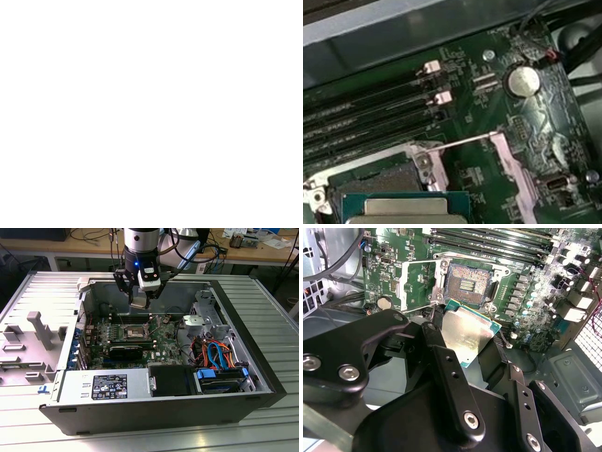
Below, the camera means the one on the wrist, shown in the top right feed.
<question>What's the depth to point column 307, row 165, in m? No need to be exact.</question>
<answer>0.27</answer>
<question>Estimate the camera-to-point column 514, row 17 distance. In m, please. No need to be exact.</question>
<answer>0.29</answer>
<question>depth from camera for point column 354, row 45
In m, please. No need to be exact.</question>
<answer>0.20</answer>
